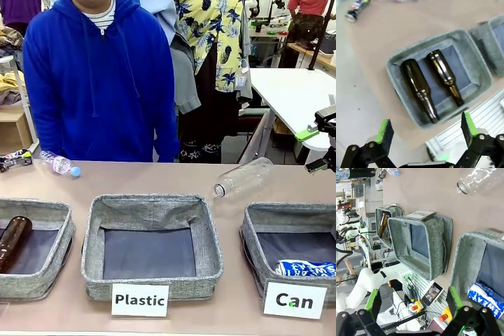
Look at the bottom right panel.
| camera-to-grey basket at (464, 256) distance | 34.3 centimeters |
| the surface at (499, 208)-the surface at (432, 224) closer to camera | the surface at (499, 208) |
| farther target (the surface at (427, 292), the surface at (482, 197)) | the surface at (427, 292) |
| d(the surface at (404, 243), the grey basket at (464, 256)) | 38.4 centimeters |
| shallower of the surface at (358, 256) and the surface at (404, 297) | the surface at (404, 297) |
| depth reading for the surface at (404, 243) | 66.2 centimeters |
